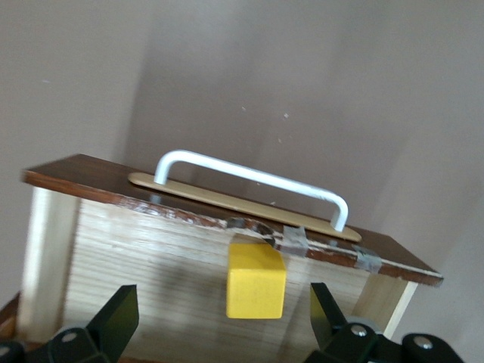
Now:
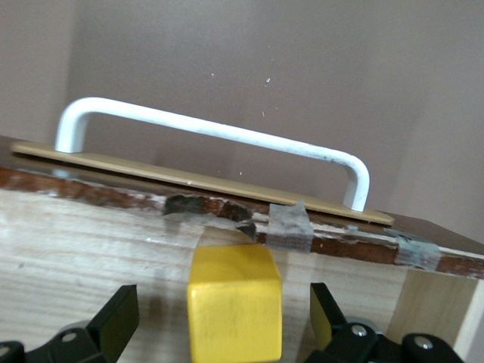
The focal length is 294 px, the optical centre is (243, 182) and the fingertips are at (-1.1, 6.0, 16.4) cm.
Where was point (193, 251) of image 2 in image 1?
[228, 246]
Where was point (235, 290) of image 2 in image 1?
[257, 274]
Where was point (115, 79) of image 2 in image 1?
[169, 108]
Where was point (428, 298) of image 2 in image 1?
[381, 288]
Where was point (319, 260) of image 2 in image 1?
[311, 258]
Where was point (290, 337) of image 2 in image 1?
[286, 307]
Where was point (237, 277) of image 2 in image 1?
[259, 267]
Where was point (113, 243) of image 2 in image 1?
[175, 236]
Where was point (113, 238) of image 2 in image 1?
[175, 233]
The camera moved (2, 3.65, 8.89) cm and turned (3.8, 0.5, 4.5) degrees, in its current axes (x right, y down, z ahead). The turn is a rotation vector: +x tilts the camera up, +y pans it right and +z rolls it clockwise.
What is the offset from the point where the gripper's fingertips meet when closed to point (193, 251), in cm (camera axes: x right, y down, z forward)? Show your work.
Match in image 1: (228, 246)
Lens distortion: small
Corrected for the turn = (228, 246) rotated by (-3.8, -0.5, -4.5) degrees = (231, 268)
Parallax in x = 231 - 193 = 38 px
Pixels from centre = 231 - 243 = -12 px
Depth = (focal length * move right - pixels from centre * move ahead) / parallax = (294 * 2 - (-12) * 8.89) / 38 = (588 - (-106.68)) / 38 = 694.68 / 38 = 18.3 cm
Right of the camera = (x - centre x) * depth / focal length = (193 - 243) * 18.3 / 294 = -3.1 cm
Down from the camera = (y - centre y) * depth / focal length = (251 - 182) * 18.3 / 294 = 4.3 cm
From the fingertips = (right, down, depth) - fingertips = (-3.1, 4.3, 18.3) - (-1.1, 6.0, 16.4) = (-2.0, -1.7, 1.9) cm
Would closing now pinch that exact spot? no
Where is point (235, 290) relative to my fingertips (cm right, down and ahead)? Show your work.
Match in image 1: (257, 274)
Lens distortion: small
Corrected for the turn = (257, 274) rotated by (-3.8, -0.5, -4.5) degrees = (263, 294)
Parallax in x = 263 - 235 = 28 px
Pixels from centre = 263 - 243 = 20 px
Depth = (focal length * move right - pixels from centre * move ahead) / parallax = (294 * 2 - 20 * 8.89) / 28 = (588 - 177.8) / 28 = 410.2 / 28 = 14.7 cm
Right of the camera = (x - centre x) * depth / focal length = (235 - 243) * 14.7 / 294 = -0.4 cm
Down from the camera = (y - centre y) * depth / focal length = (290 - 182) * 14.7 / 294 = 5.4 cm
From the fingertips = (right, down, depth) - fingertips = (-0.4, 5.4, 14.7) - (-1.1, 6.0, 16.4) = (0.7, -0.6, -1.7) cm
Would closing now pinch that exact spot? yes
